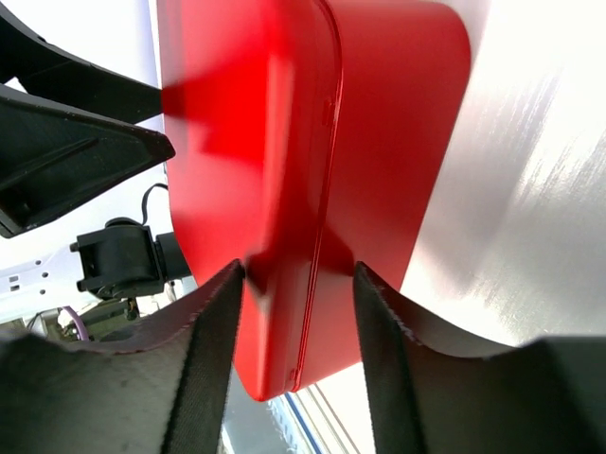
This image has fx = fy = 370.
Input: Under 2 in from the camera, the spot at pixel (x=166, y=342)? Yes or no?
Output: No
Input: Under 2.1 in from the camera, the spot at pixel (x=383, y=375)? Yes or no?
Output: No
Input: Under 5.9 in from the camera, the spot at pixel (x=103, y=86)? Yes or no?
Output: No
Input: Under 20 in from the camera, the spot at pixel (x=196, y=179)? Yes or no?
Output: Yes
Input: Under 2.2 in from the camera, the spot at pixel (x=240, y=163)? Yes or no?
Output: No
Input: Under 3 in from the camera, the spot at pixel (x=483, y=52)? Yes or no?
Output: No
